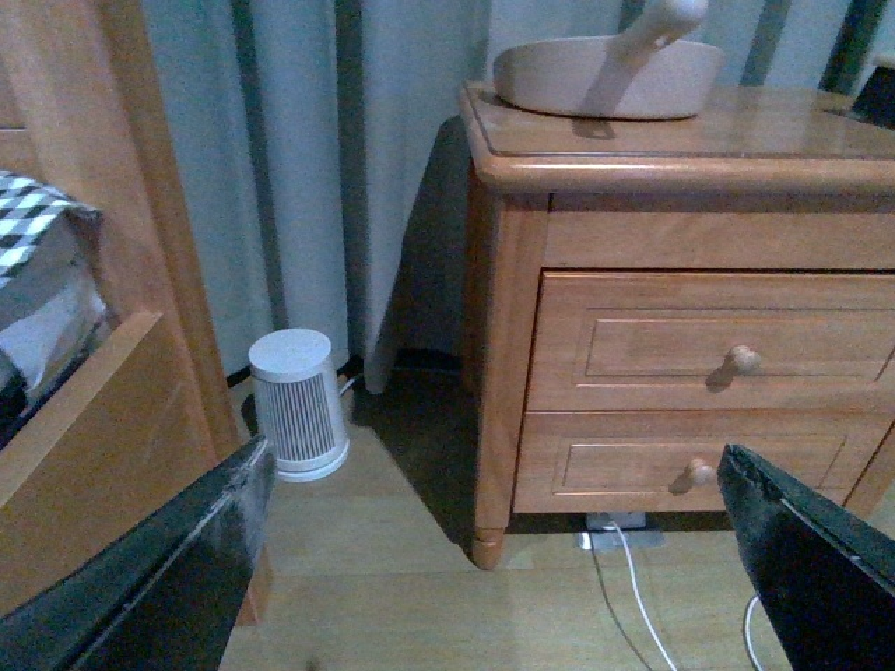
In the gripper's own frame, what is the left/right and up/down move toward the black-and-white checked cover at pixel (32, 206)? Left by 25.1 centimeters and down by 2.3 centimeters.
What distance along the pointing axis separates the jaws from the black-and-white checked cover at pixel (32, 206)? 24.4 centimeters.
